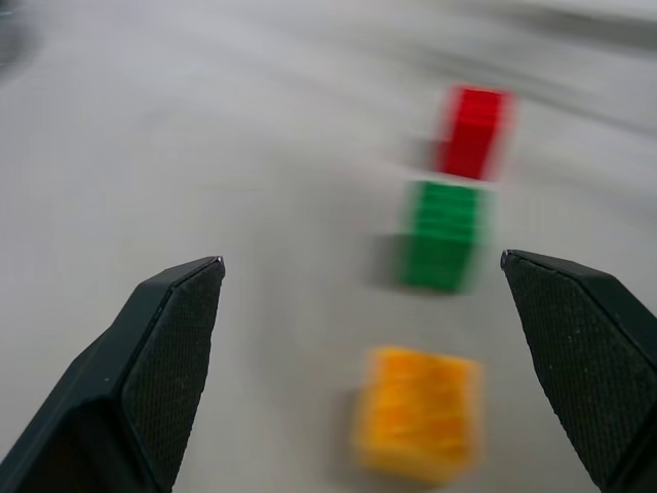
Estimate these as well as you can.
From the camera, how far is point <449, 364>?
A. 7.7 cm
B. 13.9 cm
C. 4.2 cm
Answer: B
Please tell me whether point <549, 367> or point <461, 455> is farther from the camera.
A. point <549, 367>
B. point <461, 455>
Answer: B
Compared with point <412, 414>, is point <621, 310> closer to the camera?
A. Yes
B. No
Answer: A
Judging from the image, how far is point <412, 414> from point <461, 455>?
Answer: 1.9 cm
